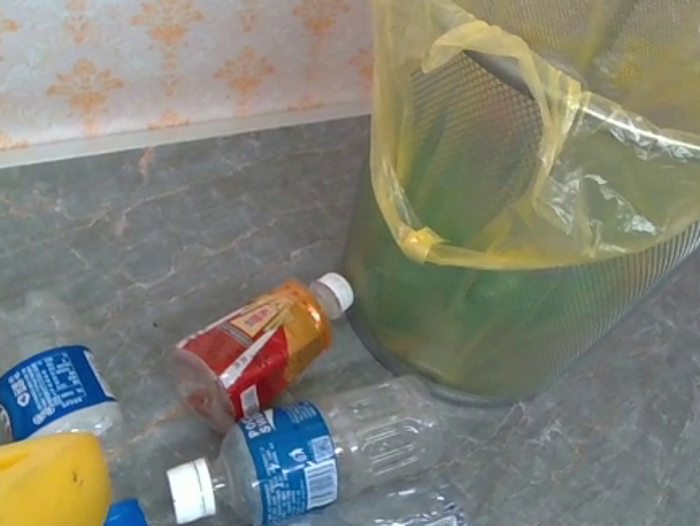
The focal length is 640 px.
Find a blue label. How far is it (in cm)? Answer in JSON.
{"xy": [287, 439], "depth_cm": 35.8}
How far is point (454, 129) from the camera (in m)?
0.298
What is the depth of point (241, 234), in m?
0.528
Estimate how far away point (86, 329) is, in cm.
43.6
